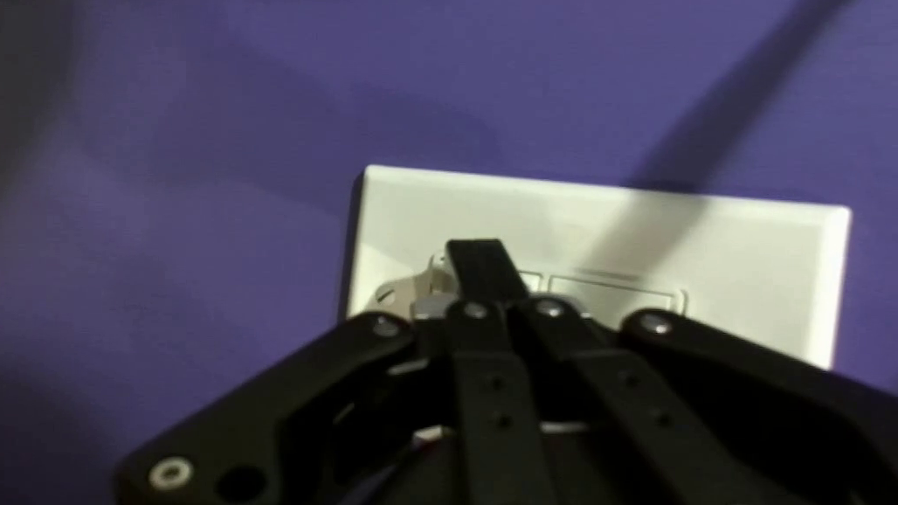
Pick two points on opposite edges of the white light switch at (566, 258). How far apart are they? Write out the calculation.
Real size ~ 12.6 cm
Edge pixels: (350, 235), (841, 288)
Size in the image = sqrt((841 - 350)**2 + (288 - 235)**2) = 494 px
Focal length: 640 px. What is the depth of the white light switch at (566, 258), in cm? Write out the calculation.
Distance from the camera = focal length * real size / size in the image = 640 * 12.6 / 494 = 16.3 cm
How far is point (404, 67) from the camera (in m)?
0.199
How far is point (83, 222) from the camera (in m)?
0.270
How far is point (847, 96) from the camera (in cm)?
14.4
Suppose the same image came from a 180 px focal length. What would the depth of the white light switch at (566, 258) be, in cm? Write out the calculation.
Distance from the camera = focal length * real size / size in the image = 180 * 12.6 / 494 = 4.6 cm
